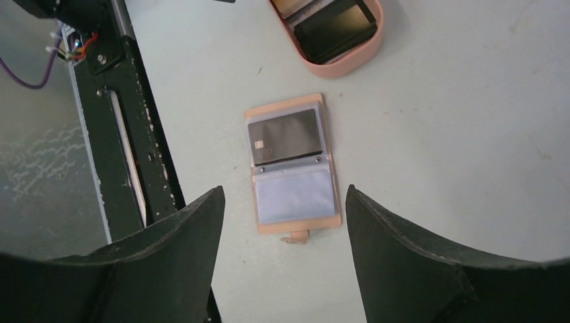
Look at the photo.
What would a ruler say the card holder @ <294, 177> is, lengthwise (metres)?

0.174 m.

is the card holder @ <294, 177> thinner than 0.05 m across
Reply YES or NO.

NO.

Estimate how far from the lens the card holder @ <294, 177> is. (in metres)

0.341 m.

